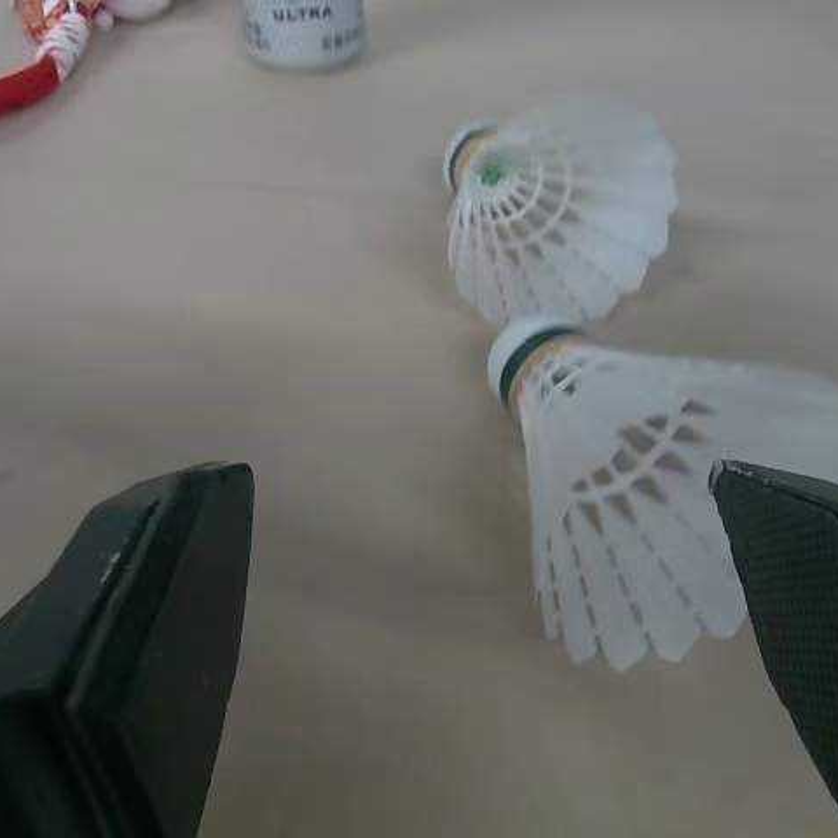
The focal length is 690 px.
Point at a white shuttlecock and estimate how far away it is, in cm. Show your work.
Location: (566, 192)
Edges: (451, 214), (676, 204)
Size in pixels = √((676 - 451)² + (214 - 204)²) = 225 px
Physical size ≈ 6.3 cm
Depth = focal length × physical size / size in pixels = 690 × 6.3 / 225 = 19.3 cm
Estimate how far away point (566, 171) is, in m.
0.20
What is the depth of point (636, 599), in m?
0.13
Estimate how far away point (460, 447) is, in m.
0.16
